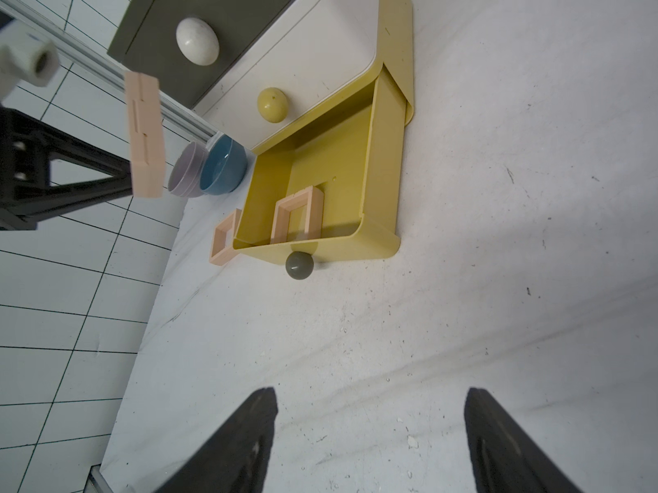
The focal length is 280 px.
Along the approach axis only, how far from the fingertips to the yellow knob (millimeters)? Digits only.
222
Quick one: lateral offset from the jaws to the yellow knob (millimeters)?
93 to the left
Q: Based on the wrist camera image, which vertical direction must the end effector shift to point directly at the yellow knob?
up
